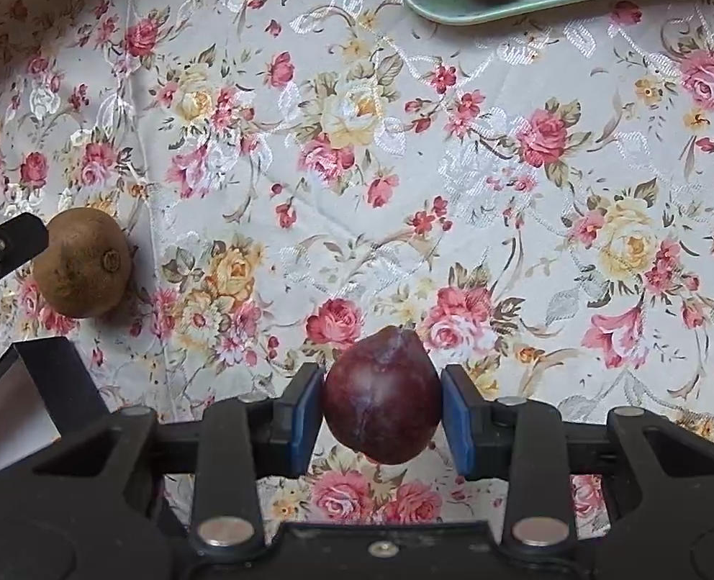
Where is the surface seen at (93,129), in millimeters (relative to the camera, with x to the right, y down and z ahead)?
(-142, -82, 253)

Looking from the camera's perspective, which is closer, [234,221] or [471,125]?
[471,125]

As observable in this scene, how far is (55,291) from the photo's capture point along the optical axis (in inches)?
8.52

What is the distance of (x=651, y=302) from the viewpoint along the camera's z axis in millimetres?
185

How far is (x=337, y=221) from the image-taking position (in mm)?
218

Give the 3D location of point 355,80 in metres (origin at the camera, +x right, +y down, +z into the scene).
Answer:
(-0.001, -0.088, 0.214)

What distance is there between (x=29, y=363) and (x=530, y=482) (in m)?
0.240

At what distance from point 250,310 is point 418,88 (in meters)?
0.118

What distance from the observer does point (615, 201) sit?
0.614 ft

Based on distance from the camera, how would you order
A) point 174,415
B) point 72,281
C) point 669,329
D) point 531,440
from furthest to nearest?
point 174,415 → point 72,281 → point 669,329 → point 531,440

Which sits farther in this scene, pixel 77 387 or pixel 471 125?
pixel 77 387

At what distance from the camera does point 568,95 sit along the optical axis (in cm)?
19.0

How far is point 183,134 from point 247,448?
0.196 metres

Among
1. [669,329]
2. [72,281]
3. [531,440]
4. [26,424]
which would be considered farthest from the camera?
[26,424]

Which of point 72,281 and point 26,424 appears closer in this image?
point 72,281

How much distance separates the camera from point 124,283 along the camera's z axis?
0.771ft

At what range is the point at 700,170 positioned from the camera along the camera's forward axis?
176mm

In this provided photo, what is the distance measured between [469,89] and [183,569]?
0.646 ft

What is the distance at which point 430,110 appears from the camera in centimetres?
20.6

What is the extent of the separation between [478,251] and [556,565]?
6.30 inches

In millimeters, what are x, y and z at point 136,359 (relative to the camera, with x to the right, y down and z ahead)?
(-110, 36, 250)

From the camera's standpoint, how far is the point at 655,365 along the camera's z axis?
18.6 cm

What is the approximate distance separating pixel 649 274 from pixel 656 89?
2.93 inches
